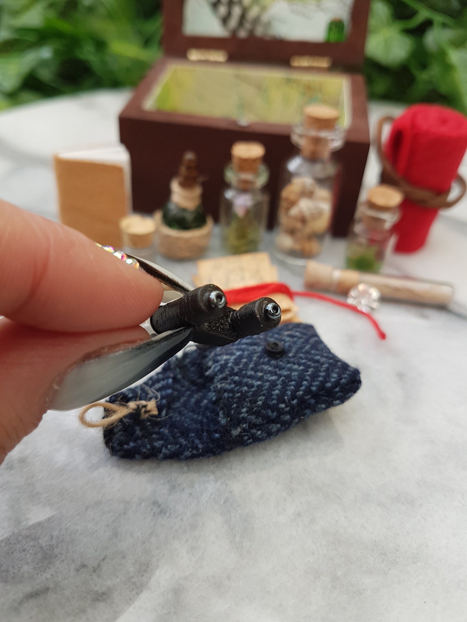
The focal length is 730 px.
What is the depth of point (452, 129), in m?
0.17
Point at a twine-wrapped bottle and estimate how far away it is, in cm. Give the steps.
Pixel: (184, 216)
Endpoints: (180, 258), (189, 151)
Size in pixels = √((189 − 180)² + (258 − 151)²) = 107 px
Real size ≈ 2.6 cm
Depth = focal length × real size ÷ size in pixels = 730 × 2.6 ÷ 107 = 17.7 cm
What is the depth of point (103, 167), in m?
0.18
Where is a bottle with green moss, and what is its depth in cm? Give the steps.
Pixel: (245, 198)
Endpoints: (241, 252), (248, 141)
Size in pixels = √((248 − 241)² + (252 − 141)²) = 111 px
Real size ≈ 2.7 cm
Depth = focal length × real size ÷ size in pixels = 730 × 2.7 ÷ 111 = 17.8 cm
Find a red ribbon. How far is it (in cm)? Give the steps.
Pixel: (285, 289)
Endpoints: (227, 290), (385, 332)
Size in pixels = √((385 − 227)² + (332 − 290)²) = 163 px
Real size ≈ 3.7 cm
Depth = focal length × real size ÷ size in pixels = 730 × 3.7 ÷ 163 = 16.6 cm
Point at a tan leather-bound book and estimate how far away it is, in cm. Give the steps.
Pixel: (94, 191)
Endpoints: (89, 150), (101, 243)
Size in pixels = √((101 − 89)² + (243 − 150)²) = 94 px
Real size ≈ 2.3 cm
Depth = focal length × real size ÷ size in pixels = 730 × 2.3 ÷ 94 = 17.9 cm
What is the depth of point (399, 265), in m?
0.19
